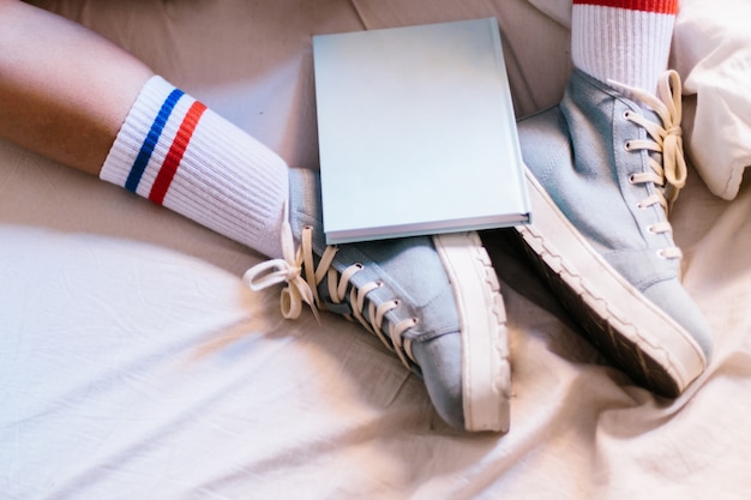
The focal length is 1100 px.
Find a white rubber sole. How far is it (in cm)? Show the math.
Position in the image: (610, 302)
Opposite edges: (528, 170), (686, 386)
Span in pixels = sqrt((686 - 528)^2 + (386 - 170)^2) = 268 px
Real span ≈ 21.7 cm
Distance from the camera = focal length * real span / span in pixels = 1100 * 21.7 / 268 = 89.1 cm
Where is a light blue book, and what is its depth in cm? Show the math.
Position in the image: (416, 131)
Opposite edges: (390, 30), (443, 232)
Span in pixels = sqrt((443 - 390)^2 + (232 - 30)^2) = 209 px
Real span ≈ 18.1 cm
Distance from the camera = focal length * real span / span in pixels = 1100 * 18.1 / 209 = 95.3 cm
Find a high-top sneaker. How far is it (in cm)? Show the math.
Position in the image: (617, 226)
Opposite edges: (576, 70), (655, 391)
Span in pixels = sqrt((655 - 576)^2 + (391 - 70)^2) = 331 px
Real span ≈ 27.8 cm
Distance from the camera = focal length * real span / span in pixels = 1100 * 27.8 / 331 = 92.4 cm
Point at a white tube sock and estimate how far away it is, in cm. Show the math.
Position in the image: (200, 168)
Opposite edges: (126, 118), (282, 221)
Span in pixels = sqrt((282 - 126)^2 + (221 - 118)^2) = 187 px
Real span ≈ 16.1 cm
Distance from the camera = focal length * real span / span in pixels = 1100 * 16.1 / 187 = 94.7 cm
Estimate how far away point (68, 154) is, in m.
0.941
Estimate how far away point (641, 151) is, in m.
0.931
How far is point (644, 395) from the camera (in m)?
0.896
